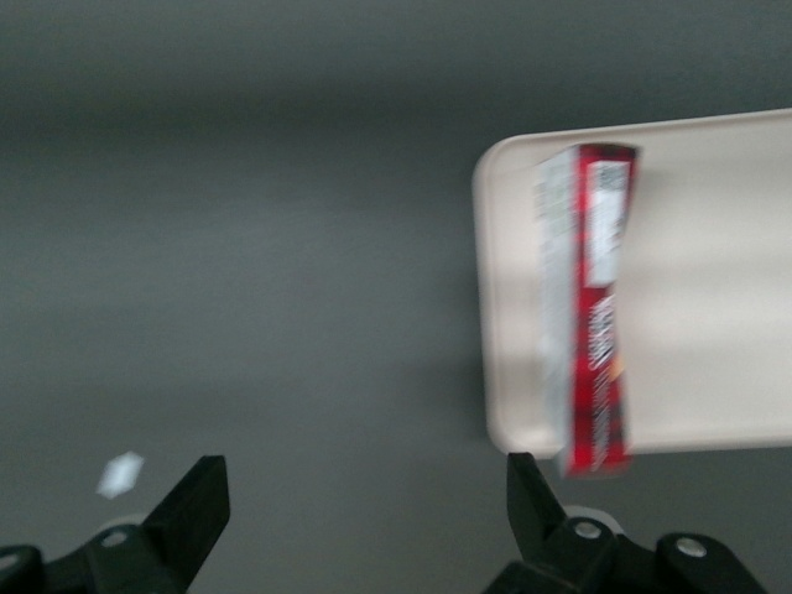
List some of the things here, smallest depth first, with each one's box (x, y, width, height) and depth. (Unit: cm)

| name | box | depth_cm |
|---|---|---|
| red white box | [537, 144, 102, 331] | 28.7 |
| white tray | [474, 109, 318, 348] | 38.2 |
| small white object | [97, 452, 48, 47] | 45.2 |

